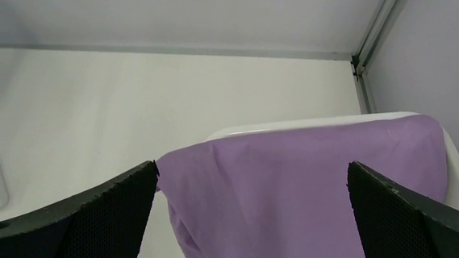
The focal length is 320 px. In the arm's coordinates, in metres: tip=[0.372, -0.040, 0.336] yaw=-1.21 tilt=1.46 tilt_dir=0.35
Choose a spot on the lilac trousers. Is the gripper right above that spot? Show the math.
Lilac trousers: pixel (323, 210)
Where the gripper would land: (243, 228)
Offset right in the picture ≈ 0.072 m
Offset up in the picture ≈ 0.025 m
Picture right, in the arm's axes = (cos(yaw), sin(yaw)) = (cos(-1.21), sin(-1.21)) = (0.353, -0.936)
Picture up, in the arm's axes = (-sin(yaw), cos(yaw)) = (0.936, 0.353)
Move = offset right × picture right + offset up × picture up = 0.072 × (0.353, -0.936) + 0.025 × (0.936, 0.353) = (0.049, -0.059) m
Goal = tip + move = (0.372, -0.040) + (0.049, -0.059) = (0.421, -0.099) m
Length of the move = √(0.049² + (-0.059)²) = 0.077 m
Lined up (within 0.02 m)? 0.077 ≥ 0.02, so no
